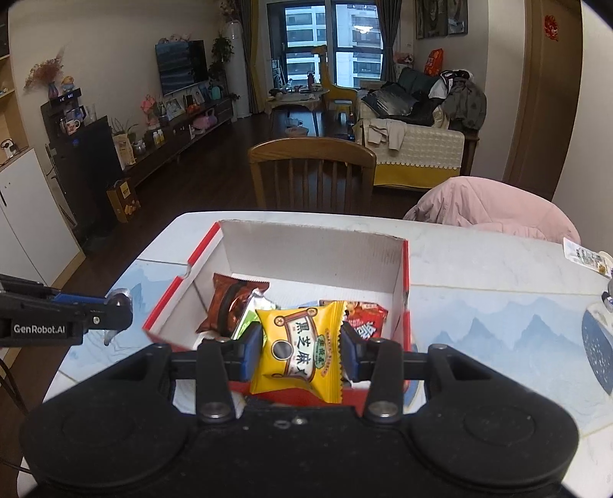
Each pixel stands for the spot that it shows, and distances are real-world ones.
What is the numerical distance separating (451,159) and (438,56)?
1.480m

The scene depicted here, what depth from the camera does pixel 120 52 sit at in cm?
187.2

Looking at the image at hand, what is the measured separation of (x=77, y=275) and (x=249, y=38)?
4.237 m

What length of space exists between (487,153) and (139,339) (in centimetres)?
225.6

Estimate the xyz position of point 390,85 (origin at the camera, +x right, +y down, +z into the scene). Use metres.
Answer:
(0.874, -1.716, 2.306)

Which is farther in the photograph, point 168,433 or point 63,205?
point 63,205

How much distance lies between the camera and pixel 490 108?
143.8 cm

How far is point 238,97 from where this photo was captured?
3.991m

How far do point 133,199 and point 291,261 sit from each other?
2.257 m

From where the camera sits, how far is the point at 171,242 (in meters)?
0.570

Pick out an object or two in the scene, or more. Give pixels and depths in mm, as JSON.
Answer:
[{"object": "open red box", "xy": [405, 268], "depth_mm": 323}, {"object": "yellow snack packet", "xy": [300, 344], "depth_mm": 137}]

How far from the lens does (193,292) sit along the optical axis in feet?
1.210

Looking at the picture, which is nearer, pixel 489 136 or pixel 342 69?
pixel 489 136

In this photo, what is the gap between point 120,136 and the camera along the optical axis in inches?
79.33

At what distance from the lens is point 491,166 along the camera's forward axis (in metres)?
1.712

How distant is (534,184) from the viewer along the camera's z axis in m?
1.695

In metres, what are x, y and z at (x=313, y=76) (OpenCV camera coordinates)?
(0.180, -2.728, 3.585)

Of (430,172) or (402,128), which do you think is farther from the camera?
(430,172)
